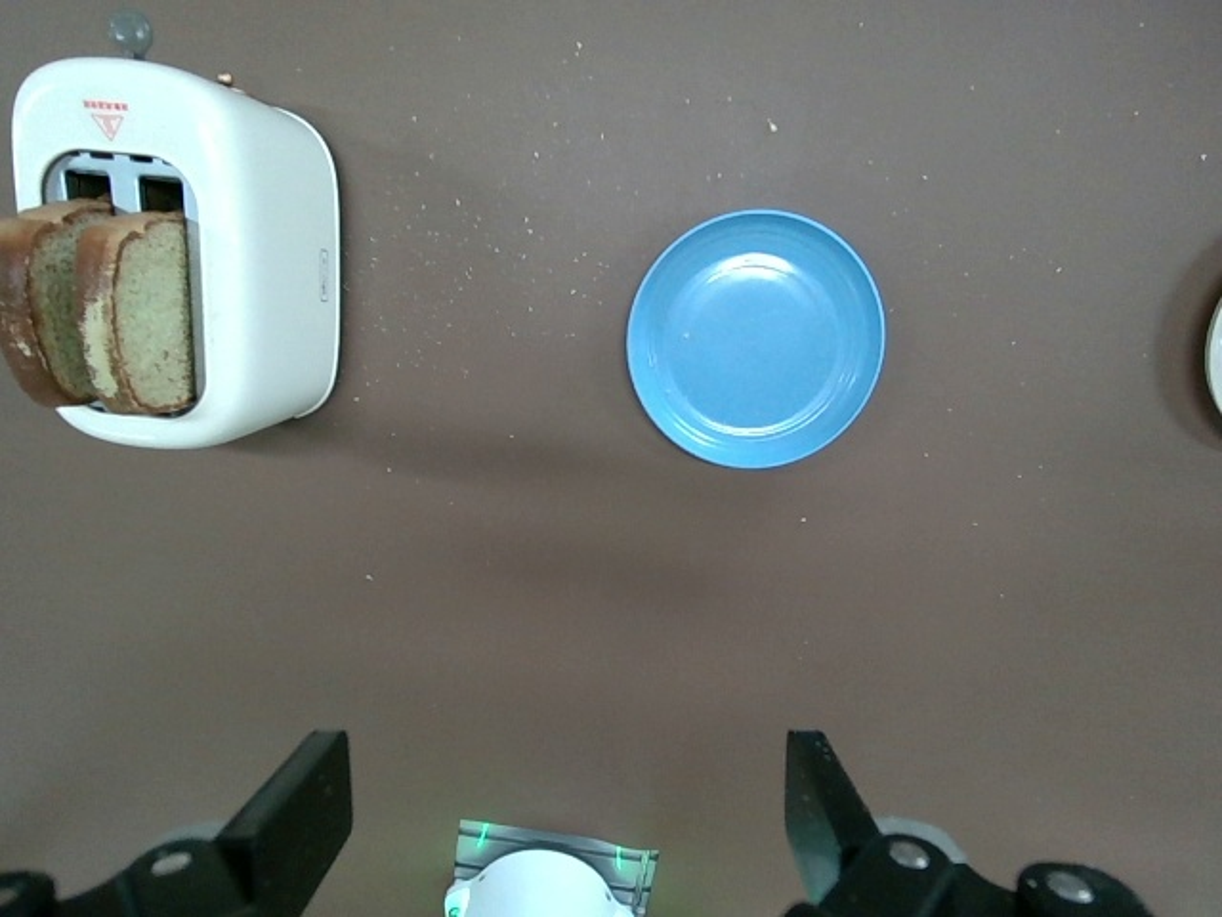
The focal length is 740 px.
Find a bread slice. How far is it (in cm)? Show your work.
Pixel: (134, 287)
Opposite edges: (130, 215), (140, 413)
Size in pixels = √((140 − 130)² + (413 − 215)²) = 198 px
Actual size ≈ 10.4 cm
Distance from the camera = focal length × actual size / size in pixels = 740 × 10.4 / 198 = 38.9 cm
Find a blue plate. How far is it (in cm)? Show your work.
Pixel: (757, 329)
Opposite edges: (757, 211), (757, 467)
Size in pixels = 467 − 211 = 256 px
Actual size ≈ 19.6 cm
Distance from the camera = focal length × actual size / size in pixels = 740 × 19.6 / 256 = 56.7 cm
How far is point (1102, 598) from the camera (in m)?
0.644
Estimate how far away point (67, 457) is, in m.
0.626
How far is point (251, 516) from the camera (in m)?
0.637
